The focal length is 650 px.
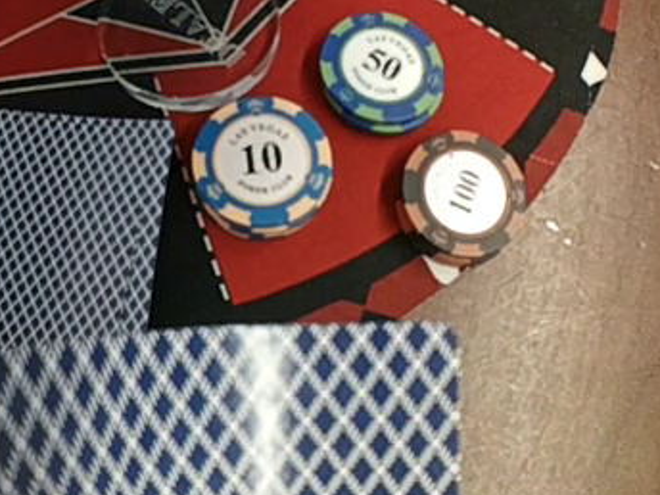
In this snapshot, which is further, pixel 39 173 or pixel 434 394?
pixel 39 173

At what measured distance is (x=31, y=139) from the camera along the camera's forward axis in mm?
186

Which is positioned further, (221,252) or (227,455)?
(221,252)

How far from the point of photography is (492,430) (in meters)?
0.188

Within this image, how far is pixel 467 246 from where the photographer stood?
18.6cm

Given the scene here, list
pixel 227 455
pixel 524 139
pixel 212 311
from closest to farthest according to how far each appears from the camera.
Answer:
pixel 227 455
pixel 212 311
pixel 524 139

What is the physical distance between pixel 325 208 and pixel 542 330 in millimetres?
79

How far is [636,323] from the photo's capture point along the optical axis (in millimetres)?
202

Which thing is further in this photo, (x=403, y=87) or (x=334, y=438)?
(x=403, y=87)

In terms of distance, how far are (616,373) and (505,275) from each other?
0.051m

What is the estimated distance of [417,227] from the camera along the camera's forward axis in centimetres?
18.6

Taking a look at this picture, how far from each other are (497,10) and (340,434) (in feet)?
0.642

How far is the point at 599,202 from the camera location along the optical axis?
0.210 m

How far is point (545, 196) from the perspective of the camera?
20.7 centimetres

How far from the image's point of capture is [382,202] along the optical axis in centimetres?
19.8

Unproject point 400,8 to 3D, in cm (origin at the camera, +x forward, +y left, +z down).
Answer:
(21.5, -2.6, -8.3)

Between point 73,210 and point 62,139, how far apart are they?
2.4 centimetres

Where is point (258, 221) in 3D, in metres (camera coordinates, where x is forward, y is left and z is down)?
(0.177, 0.020, -0.007)

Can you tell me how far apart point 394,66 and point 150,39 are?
0.261ft

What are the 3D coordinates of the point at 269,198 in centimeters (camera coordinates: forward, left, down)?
(17.9, 1.7, -1.4)

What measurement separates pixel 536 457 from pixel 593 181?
0.308 feet

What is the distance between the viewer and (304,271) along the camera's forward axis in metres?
0.190

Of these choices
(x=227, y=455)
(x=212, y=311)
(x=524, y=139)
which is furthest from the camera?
(x=524, y=139)
